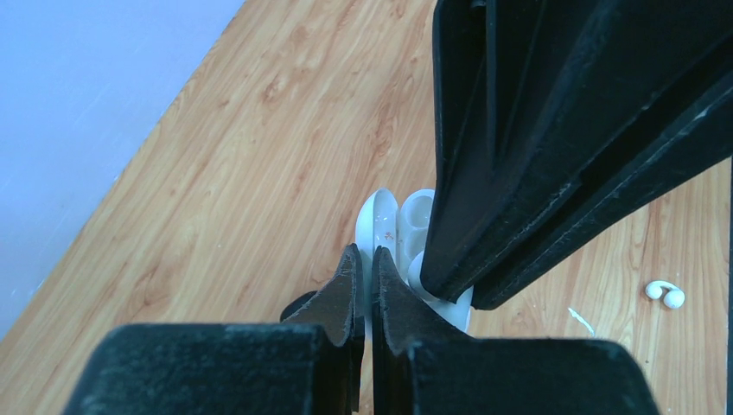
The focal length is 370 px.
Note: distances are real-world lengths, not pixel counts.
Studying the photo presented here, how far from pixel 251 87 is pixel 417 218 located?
18.56 inches

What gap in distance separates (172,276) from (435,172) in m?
0.33

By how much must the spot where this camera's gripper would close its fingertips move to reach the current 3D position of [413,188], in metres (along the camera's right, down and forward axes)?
(0.048, -0.043, 0.281)

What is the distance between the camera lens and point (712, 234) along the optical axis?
35.5 cm

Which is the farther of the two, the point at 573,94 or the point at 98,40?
the point at 98,40

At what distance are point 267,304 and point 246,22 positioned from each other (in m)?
0.48

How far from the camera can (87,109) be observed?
0.46m

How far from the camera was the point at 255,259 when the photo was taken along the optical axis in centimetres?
42.5

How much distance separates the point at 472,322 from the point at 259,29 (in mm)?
548

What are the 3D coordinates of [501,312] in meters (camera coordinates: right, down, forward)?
(0.123, 0.097, 0.357)

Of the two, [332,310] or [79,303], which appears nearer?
[332,310]

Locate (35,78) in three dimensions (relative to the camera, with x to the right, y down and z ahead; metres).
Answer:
(-0.368, -0.145, 0.403)

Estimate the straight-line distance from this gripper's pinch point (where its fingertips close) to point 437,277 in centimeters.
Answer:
5.6

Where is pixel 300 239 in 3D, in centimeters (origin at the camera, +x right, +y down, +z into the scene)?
(-8.3, 3.3, 42.6)

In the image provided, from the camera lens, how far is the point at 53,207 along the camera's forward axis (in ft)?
1.48

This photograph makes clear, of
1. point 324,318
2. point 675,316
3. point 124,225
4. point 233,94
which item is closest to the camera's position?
point 324,318

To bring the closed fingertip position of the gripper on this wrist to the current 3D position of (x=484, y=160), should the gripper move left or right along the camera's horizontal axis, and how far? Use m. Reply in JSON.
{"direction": "right", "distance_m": 0.027}

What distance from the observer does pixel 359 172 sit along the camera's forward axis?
1.485 ft

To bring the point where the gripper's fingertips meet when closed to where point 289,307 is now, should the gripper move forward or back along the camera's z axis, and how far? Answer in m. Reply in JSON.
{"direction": "forward", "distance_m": 0.224}

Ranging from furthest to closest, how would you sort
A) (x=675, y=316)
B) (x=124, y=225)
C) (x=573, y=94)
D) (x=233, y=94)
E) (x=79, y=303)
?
(x=233, y=94) > (x=124, y=225) > (x=79, y=303) > (x=675, y=316) > (x=573, y=94)

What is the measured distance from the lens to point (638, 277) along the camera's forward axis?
1.148ft

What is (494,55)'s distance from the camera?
7.5cm

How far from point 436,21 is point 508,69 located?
0.03 m

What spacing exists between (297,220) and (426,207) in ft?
0.98

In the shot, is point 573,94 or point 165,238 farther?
point 165,238

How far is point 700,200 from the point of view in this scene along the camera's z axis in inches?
14.61

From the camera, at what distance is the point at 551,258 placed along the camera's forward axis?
0.08m
